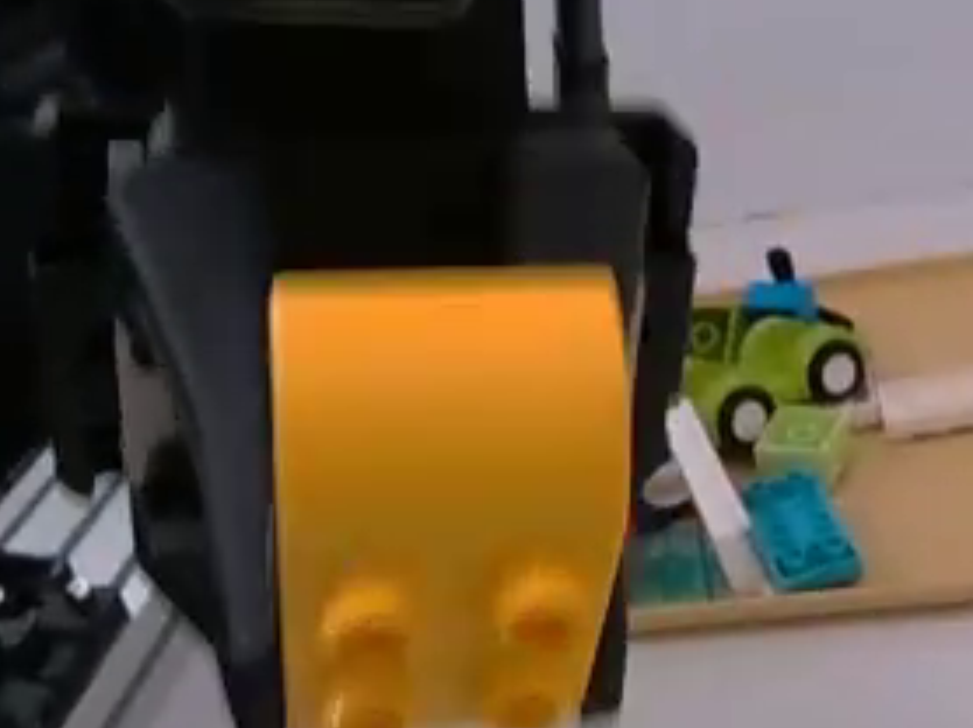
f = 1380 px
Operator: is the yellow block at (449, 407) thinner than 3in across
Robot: yes
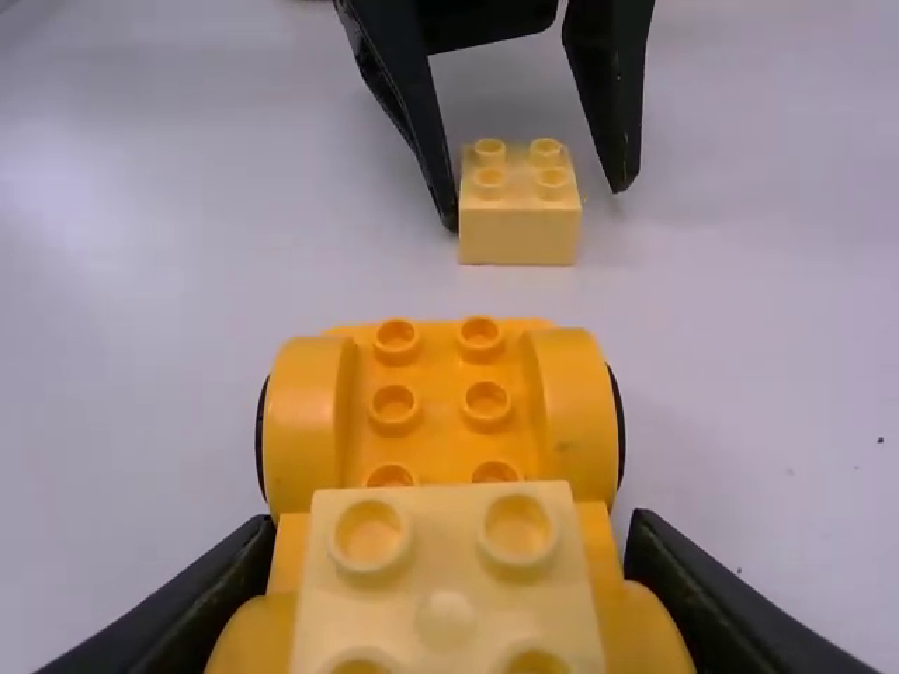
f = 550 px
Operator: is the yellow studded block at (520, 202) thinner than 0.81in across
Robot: no
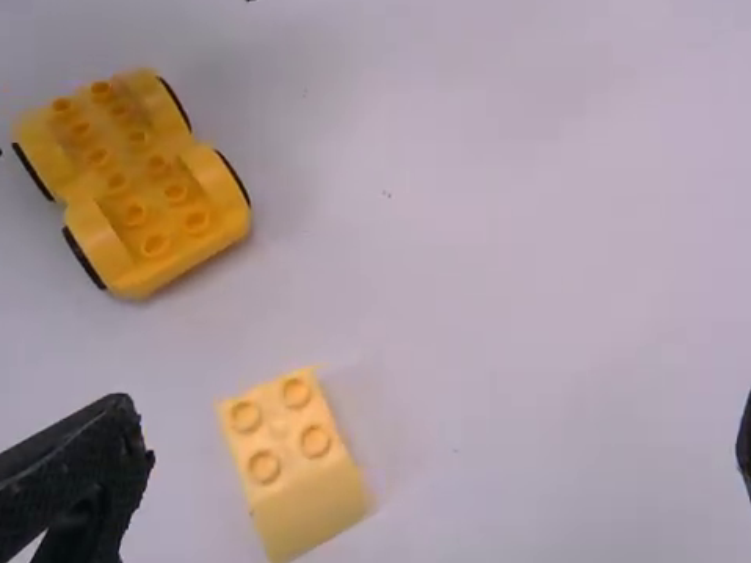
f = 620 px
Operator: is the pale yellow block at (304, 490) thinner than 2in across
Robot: yes
